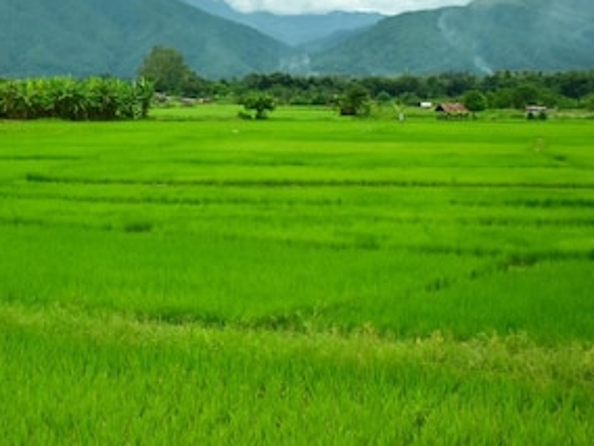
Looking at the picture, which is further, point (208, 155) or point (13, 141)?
point (13, 141)

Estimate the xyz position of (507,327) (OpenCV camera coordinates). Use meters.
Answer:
(1.72, 0.86, 7.46)

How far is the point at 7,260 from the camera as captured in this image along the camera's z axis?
33.1 feet

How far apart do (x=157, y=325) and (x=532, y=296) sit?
3.57 metres

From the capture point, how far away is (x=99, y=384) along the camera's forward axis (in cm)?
529

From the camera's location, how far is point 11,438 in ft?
14.2

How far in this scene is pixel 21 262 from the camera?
9.95 metres

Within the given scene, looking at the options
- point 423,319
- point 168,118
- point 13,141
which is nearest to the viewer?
point 423,319

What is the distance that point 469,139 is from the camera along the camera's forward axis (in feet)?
114

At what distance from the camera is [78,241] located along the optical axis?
38.1ft

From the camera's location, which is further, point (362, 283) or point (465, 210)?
point (465, 210)

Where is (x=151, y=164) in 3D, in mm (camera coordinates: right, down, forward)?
(-3729, -1497, 22753)

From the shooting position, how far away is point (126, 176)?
1970 cm

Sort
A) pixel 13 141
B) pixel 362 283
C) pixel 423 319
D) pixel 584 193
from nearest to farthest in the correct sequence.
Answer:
1. pixel 423 319
2. pixel 362 283
3. pixel 584 193
4. pixel 13 141

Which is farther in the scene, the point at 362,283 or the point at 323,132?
the point at 323,132

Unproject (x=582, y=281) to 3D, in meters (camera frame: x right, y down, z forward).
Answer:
(2.91, 0.60, 9.35)

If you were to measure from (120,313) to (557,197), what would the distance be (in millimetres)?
10642

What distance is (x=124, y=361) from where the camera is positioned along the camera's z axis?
19.4 feet

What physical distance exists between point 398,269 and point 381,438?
18.5 ft

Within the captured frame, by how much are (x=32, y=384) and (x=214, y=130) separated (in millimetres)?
35266

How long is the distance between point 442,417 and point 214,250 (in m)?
6.49

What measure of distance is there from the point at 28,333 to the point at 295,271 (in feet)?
12.1

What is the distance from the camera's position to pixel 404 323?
7566mm
